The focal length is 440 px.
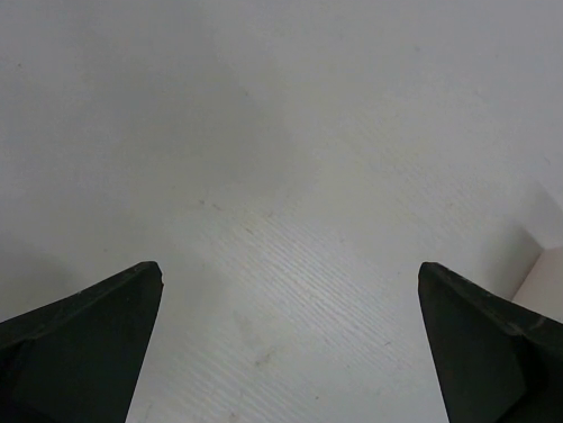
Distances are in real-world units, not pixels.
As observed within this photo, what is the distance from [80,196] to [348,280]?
0.159 m

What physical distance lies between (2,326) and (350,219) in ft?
0.698

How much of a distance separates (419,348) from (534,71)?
24.9cm

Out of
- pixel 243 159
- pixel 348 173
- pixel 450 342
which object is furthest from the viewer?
pixel 348 173

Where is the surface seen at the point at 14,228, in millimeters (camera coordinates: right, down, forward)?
(-127, 8, 217)

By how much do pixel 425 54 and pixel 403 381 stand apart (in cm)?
23.0

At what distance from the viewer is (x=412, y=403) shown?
281 millimetres

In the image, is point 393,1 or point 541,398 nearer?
point 541,398

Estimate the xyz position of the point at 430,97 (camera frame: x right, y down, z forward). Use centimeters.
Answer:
(10.8, -8.2, 31.3)

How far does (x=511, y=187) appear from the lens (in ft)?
1.088

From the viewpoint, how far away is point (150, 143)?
0.242m

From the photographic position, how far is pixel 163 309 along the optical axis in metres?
0.235

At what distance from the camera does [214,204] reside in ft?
0.822

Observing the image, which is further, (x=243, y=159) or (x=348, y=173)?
(x=348, y=173)

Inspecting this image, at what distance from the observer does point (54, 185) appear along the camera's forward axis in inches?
8.83

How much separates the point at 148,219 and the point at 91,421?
144mm

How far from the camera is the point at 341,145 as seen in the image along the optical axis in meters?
0.283

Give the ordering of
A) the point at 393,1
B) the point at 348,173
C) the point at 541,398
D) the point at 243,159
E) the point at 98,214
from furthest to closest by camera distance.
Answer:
1. the point at 393,1
2. the point at 348,173
3. the point at 243,159
4. the point at 98,214
5. the point at 541,398

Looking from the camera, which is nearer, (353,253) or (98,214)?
(98,214)

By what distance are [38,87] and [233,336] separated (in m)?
0.162

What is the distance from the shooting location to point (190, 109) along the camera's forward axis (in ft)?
0.826

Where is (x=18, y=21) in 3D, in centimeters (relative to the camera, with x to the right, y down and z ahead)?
(-12.9, -9.3, 22.7)

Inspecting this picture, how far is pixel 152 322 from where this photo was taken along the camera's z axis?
14.3 centimetres
